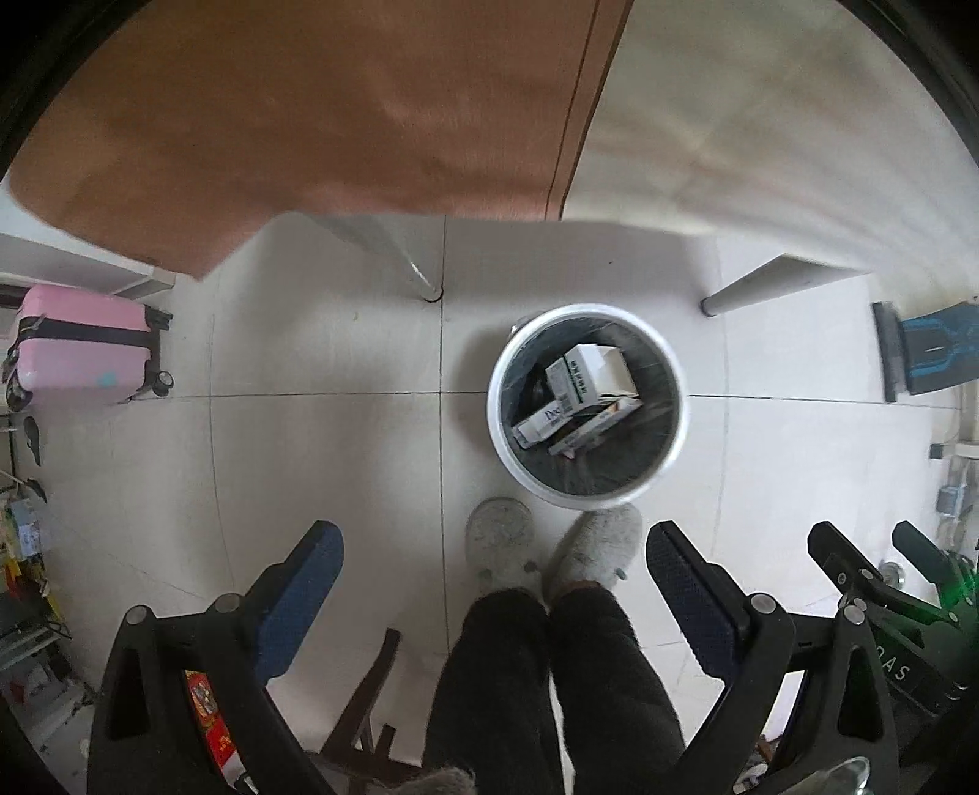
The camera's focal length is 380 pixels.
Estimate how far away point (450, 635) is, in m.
0.672
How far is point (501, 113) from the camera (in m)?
0.129
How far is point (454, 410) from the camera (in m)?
0.654
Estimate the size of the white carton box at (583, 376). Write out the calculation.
Physical size ≈ 10.2 cm
Opposite edges: (550, 386), (627, 365)
Apparent size = √((627 - 550)² + (386 - 365)²) = 80 px
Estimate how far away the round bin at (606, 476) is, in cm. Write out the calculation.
Physical size ≈ 22.8 cm
Opposite edges: (566, 305), (606, 507)
Apparent size = √((606 - 566)² + (507 - 305)²) = 206 px
Depth = focal length · physical size / apparent size = 380 · 22.8 / 206 = 42.1 cm
